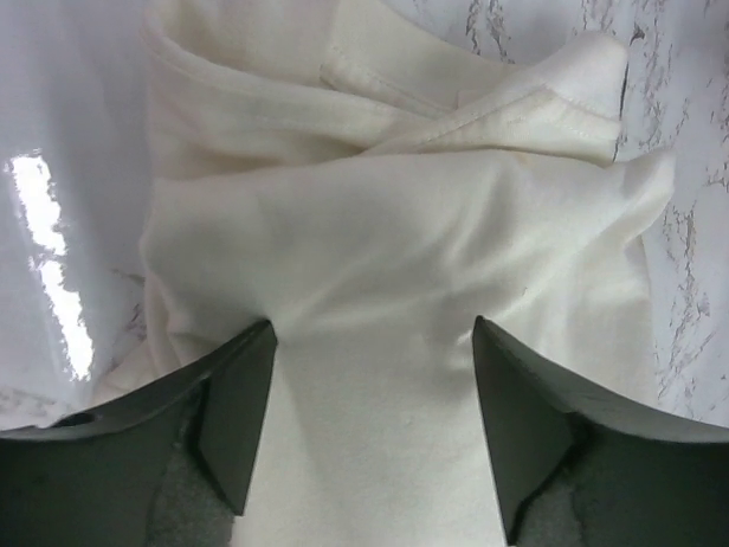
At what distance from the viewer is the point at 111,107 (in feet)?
0.40

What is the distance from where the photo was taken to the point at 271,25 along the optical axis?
0.403 ft

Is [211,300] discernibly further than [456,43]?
No

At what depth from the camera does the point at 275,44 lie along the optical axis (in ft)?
0.41

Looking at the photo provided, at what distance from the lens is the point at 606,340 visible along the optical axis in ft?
0.58

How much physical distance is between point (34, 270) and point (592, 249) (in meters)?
0.18

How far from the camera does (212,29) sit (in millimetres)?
119

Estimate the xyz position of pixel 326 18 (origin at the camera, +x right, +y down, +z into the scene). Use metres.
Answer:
(-0.011, -0.071, 0.129)

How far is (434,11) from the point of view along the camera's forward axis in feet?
0.48

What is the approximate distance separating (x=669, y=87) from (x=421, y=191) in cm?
15.0

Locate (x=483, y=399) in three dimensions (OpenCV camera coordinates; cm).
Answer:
(3.5, 3.7, 13.4)

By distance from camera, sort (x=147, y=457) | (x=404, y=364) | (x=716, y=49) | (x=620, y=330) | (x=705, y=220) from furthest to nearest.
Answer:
(x=705, y=220) > (x=716, y=49) > (x=620, y=330) > (x=404, y=364) > (x=147, y=457)

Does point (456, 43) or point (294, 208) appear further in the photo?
point (456, 43)

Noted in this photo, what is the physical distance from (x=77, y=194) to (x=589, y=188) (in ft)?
0.50

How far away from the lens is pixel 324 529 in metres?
0.16

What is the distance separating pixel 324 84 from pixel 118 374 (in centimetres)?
10.9

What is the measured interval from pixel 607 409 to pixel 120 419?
0.08m

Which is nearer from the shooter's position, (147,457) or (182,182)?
(147,457)

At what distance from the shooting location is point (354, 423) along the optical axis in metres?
0.15

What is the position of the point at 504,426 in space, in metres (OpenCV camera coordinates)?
(0.034, 0.038, 0.112)

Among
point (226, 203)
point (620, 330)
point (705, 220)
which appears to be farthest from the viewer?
point (705, 220)

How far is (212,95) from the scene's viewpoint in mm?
117

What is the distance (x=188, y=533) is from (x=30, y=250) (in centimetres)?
9.0
